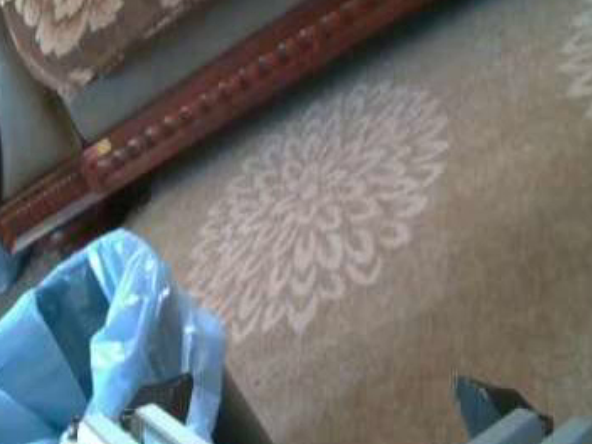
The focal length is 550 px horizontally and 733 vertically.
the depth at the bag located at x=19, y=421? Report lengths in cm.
41.6 cm or so.
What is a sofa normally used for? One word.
Sitting
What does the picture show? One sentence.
A tilted view of a beige carpet with a pale flower pattern, with a blue plastic bag lining a bin and part of a wood-trimmed sofa at the left.
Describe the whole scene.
A beige-brown carpet with a large pale flower design fills most of the view. At the upper left is a piece of furniture that looks like a sofa, with carved reddish-brown wood trim, grey upholstery and a floral cushion or cover. A bin lined with a shiny blue plastic bag is at the lower left, and the tips of the gripper's two fingers show along the bottom edge.
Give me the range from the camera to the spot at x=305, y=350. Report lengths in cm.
66.6 cm or so.
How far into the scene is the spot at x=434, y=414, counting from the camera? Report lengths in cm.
Maybe 52.8 cm.
